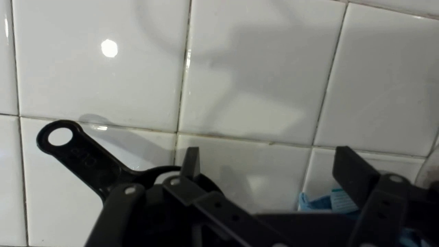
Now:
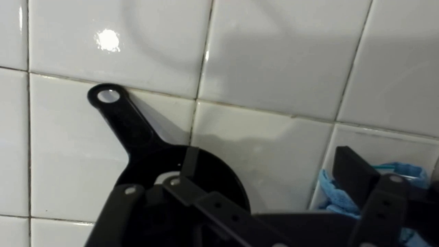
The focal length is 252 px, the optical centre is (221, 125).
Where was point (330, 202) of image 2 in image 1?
hidden
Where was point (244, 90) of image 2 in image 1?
[222, 122]
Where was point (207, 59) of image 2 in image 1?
[185, 96]
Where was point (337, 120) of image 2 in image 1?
[314, 144]
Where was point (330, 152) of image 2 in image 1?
[309, 174]
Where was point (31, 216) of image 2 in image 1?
[28, 246]
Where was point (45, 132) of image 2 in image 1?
[38, 169]
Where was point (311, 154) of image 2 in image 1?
[291, 178]
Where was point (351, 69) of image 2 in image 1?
[324, 97]
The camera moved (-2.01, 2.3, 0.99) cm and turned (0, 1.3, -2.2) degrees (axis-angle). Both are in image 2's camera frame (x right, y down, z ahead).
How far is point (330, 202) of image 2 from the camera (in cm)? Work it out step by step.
In image 1: hidden, so can't triangulate
Depth by eye ≈ 21.2 cm
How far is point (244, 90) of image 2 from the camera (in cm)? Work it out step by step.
In image 1: (222, 122)
Lens distortion: small
With the camera's turn undone = (222, 122) rotated by (0, -1.3, 2.2) degrees = (216, 122)
Shift in y = 122 − 90 = 32 px
Pixels from centre = 122 − 125 = -3 px
Depth = (focal length × move down − pixels from centre × move ahead) ÷ shift = (252 × 2.3 − (-3) × 0.99) ÷ 32 = (579.6 − (-2.97)) ÷ 32 = 582.57 ÷ 32 = 18.2 cm
